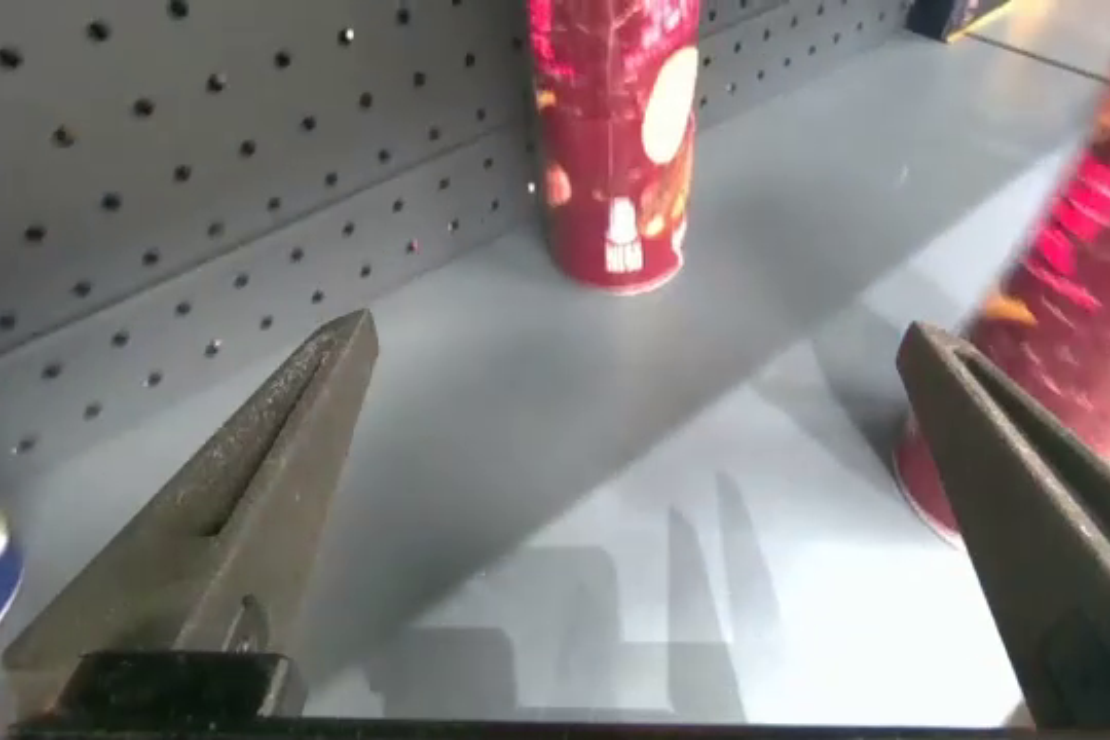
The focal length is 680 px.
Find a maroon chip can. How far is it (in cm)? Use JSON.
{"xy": [613, 48], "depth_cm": 23.4}
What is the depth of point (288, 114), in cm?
25.2
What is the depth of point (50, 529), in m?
0.249
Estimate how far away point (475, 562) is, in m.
0.228
